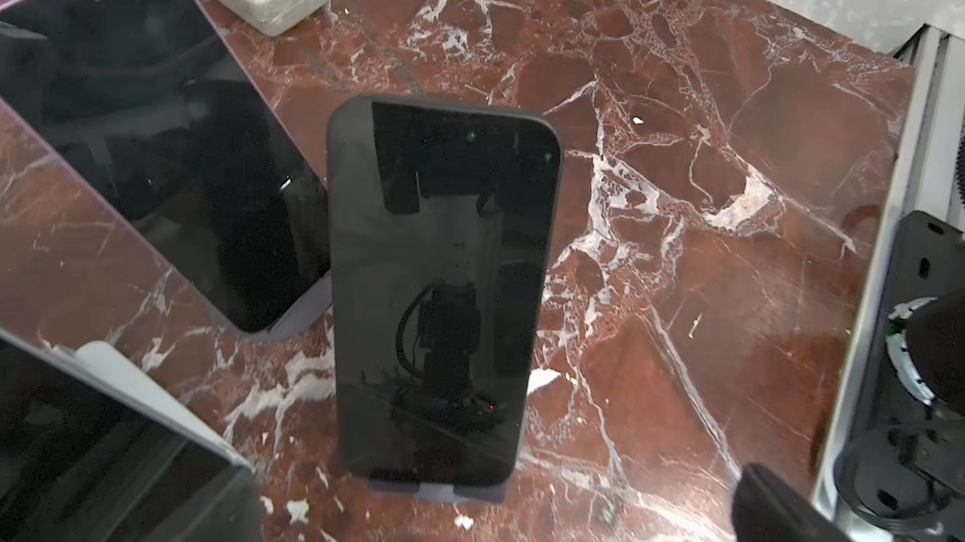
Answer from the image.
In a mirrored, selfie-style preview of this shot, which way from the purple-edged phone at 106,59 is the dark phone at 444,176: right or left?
Left.
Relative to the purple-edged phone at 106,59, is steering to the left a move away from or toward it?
Toward.
